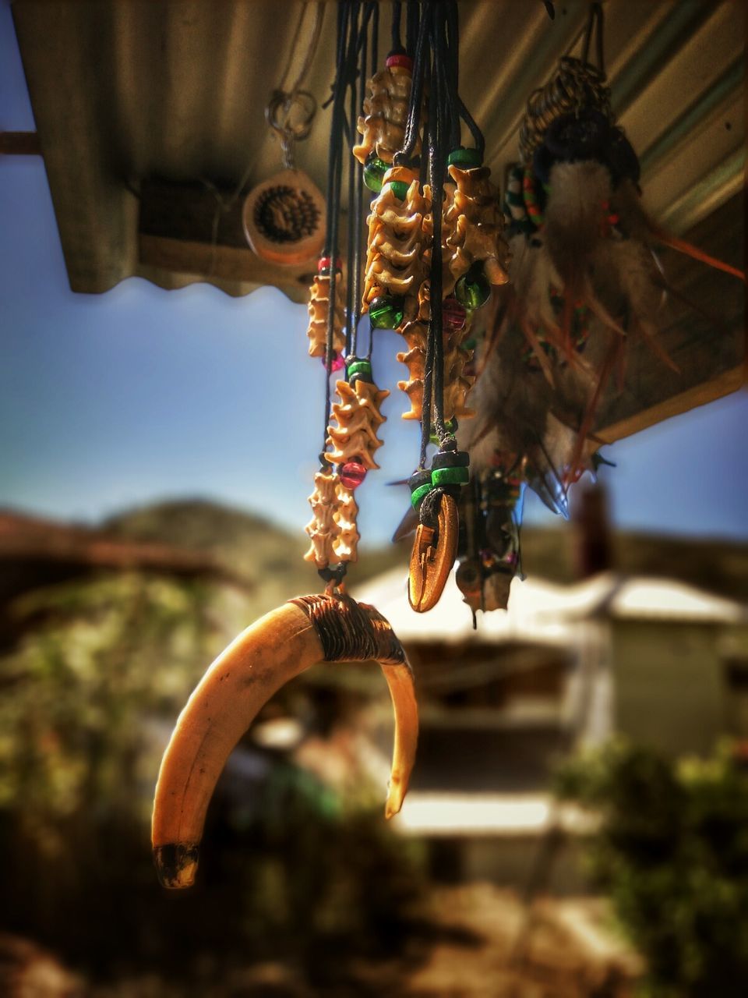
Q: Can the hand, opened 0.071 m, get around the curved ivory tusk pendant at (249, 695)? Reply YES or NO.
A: NO
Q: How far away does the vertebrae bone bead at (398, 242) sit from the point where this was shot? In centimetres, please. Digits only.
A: 46.2
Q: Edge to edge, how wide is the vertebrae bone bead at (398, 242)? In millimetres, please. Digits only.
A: 24
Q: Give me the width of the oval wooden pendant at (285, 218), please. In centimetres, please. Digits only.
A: 4.3
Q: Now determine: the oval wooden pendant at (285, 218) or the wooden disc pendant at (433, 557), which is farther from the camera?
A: oval wooden pendant
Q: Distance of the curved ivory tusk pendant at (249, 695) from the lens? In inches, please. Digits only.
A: 18.3
